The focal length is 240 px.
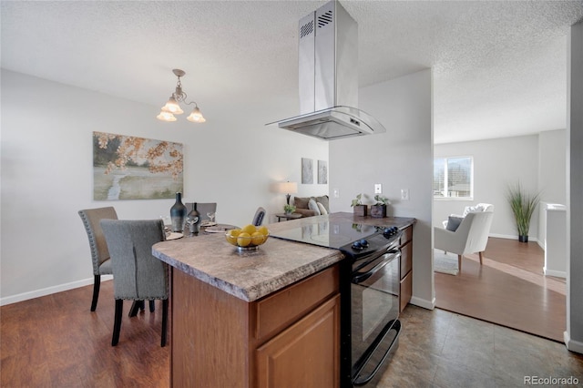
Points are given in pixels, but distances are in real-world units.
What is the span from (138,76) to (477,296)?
173 inches

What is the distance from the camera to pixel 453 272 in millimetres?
3354

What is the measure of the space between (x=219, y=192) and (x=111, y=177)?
1581mm

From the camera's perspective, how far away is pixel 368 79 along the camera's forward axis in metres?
2.73

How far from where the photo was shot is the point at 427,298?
2.45 m

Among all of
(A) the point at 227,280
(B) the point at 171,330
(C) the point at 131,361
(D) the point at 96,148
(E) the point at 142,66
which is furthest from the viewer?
(D) the point at 96,148

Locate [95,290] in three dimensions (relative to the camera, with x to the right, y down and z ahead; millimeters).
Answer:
(-1887, 924, 2350)

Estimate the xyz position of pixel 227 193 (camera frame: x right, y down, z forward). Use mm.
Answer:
(-1162, -8, 4422)

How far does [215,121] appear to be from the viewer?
13.9 feet

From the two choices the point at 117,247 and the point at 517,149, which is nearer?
the point at 117,247

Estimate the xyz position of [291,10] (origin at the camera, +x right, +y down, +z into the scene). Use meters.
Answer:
(0.00, -1.27, 1.69)

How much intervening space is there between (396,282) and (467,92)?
2762mm

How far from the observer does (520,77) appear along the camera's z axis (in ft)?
8.83

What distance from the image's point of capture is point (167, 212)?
367cm

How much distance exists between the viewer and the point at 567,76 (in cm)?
185

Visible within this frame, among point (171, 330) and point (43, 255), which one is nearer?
point (171, 330)

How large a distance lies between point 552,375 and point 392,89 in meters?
2.65

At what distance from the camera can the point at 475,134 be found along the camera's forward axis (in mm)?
5359

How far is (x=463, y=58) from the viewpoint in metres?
2.30

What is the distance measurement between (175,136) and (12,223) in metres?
2.04

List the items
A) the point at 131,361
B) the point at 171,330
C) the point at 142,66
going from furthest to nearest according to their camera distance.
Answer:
1. the point at 142,66
2. the point at 131,361
3. the point at 171,330

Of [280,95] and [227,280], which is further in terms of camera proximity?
[280,95]

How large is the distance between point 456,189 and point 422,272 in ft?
16.5
